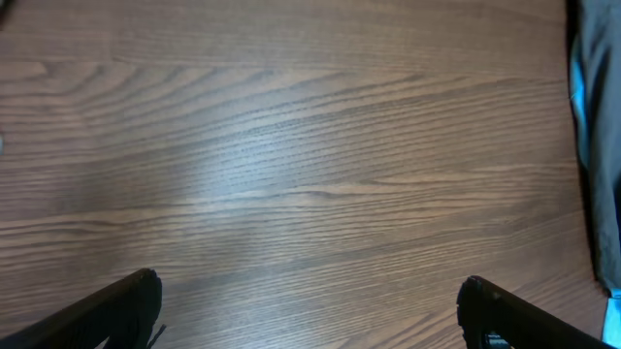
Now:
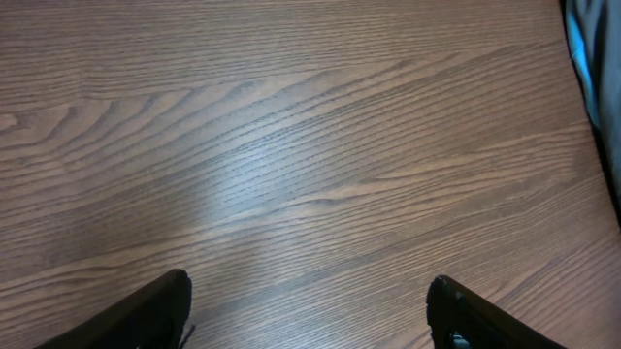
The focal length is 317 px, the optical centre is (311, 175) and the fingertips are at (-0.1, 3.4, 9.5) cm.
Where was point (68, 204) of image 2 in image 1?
[81, 157]
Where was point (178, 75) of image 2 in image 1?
[204, 52]
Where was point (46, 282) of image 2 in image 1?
[49, 228]
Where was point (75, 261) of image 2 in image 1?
[80, 212]
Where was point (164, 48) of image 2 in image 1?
[195, 26]
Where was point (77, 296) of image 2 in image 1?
[77, 245]
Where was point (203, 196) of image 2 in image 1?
[210, 170]
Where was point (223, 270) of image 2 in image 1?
[219, 244]
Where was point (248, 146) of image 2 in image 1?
[260, 130]
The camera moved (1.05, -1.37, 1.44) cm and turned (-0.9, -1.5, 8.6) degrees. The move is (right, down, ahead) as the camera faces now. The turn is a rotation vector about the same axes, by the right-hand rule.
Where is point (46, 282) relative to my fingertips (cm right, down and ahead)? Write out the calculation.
Same point in image 1: (49, 228)
Lens distortion: small
Corrected for the turn = (49, 228) rotated by (0.9, 1.5, -8.6) degrees = (74, 259)
Shift in x = 74 − 46 = 28 px
Pixels from centre = 74 − 311 = -237 px
Depth = (focal length × move right − pixels from centre × move ahead) ÷ shift = (317 × 1.05 − (-237) × 1.44) ÷ 28 = (332.85 − (-341.28)) ÷ 28 = 674.13 ÷ 28 = 24.1 cm
Right of the camera ≈ -20.5 cm
Down from the camera ≈ 8.3 cm
From the fingertips = (right, down, depth) − fingertips = (-20.5, 8.3, 24.1) − (-0.1, 3.4, 9.5) = (-20.4, 4.9, 14.6) cm
Between the fingers? no
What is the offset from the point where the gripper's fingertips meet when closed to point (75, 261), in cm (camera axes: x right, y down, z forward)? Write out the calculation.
Same point in image 1: (80, 212)
Lens distortion: small
Corrected for the turn = (80, 212) rotated by (0.9, 1.5, -8.6) degrees = (101, 239)
Shift in x = 101 − 75 = 26 px
Pixels from centre = 101 − 311 = -210 px
Depth = (focal length × move right − pixels from centre × move ahead) ÷ shift = (317 × 1.05 − (-210) × 1.44) ÷ 26 = (332.85 − (-302.4)) ÷ 26 = 635.25 ÷ 26 = 24.4 cm
Right of the camera ≈ -18.5 cm
Down from the camera ≈ 6.7 cm
From the fingertips = (right, down, depth) − fingertips = (-18.5, 6.7, 24.4) − (-0.1, 3.4, 9.5) = (-18.4, 3.3, 14.9) cm
Between the fingers? no
